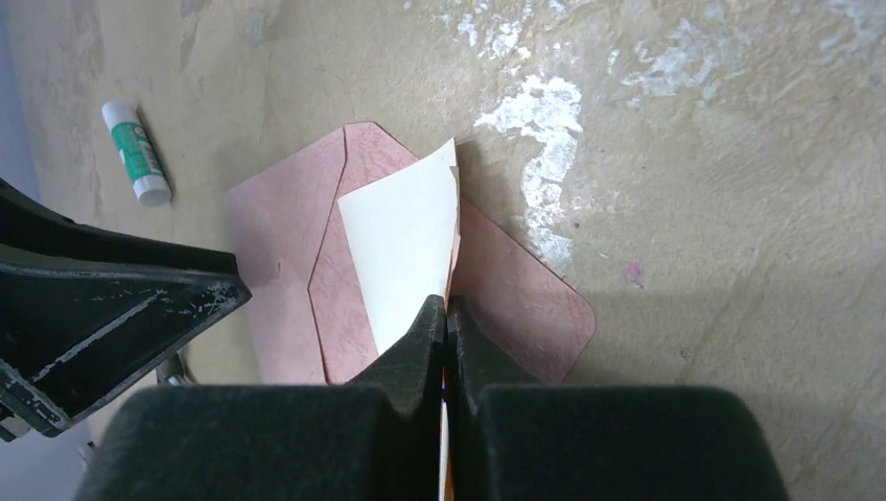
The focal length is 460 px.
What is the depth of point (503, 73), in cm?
13.0
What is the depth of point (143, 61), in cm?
30.4
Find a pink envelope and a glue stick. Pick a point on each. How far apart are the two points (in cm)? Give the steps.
Pink envelope: at (305, 310), depth ≈ 21.6 cm
Glue stick: at (121, 119), depth ≈ 30.6 cm
Difference across the image ≈ 19.6 cm
Depth difference = 30.6 - 21.6 = 9.0 cm
Distance = sqrt(difference across the image^2 + depth difference^2) = sqrt(19.6^2 + 9.0^2) = 21.6 cm
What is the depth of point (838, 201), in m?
0.087
